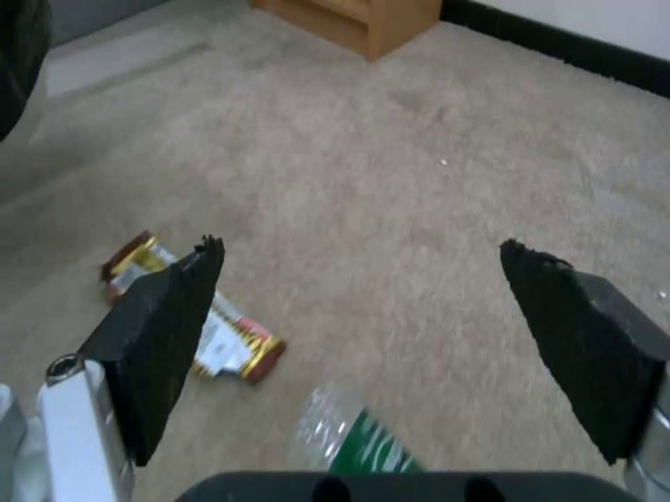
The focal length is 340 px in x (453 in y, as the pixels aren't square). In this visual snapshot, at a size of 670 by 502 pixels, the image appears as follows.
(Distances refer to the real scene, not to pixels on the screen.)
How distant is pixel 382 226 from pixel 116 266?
0.306 meters

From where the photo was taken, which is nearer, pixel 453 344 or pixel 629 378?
pixel 629 378

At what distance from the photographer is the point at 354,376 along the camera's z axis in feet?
1.032

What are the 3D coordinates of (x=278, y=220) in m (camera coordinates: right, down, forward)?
(-0.072, -0.032, 0.431)

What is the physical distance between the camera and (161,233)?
1.343 ft

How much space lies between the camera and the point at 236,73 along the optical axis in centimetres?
66.9

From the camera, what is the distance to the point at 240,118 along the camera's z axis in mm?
573

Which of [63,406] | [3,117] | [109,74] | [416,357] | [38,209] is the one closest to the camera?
[63,406]

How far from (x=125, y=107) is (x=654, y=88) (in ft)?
3.341

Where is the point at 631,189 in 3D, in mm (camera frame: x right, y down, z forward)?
(439, -72, 501)

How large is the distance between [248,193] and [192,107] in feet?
0.733

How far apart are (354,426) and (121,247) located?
0.325 metres

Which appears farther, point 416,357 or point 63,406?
point 416,357

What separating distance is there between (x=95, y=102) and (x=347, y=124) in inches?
17.16

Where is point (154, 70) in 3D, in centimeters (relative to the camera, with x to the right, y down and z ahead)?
(-35.6, -27.2, 66.4)

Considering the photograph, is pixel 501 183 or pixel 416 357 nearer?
pixel 416 357

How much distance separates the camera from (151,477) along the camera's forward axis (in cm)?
26.0

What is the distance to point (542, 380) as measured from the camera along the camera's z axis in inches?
12.61

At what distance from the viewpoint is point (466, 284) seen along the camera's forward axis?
0.383 metres

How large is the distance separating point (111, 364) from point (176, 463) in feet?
0.771

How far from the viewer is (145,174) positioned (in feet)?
1.560

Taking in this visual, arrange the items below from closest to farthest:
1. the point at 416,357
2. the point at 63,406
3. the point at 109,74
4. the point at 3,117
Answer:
the point at 63,406 < the point at 3,117 < the point at 416,357 < the point at 109,74

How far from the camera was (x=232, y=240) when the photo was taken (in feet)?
1.341
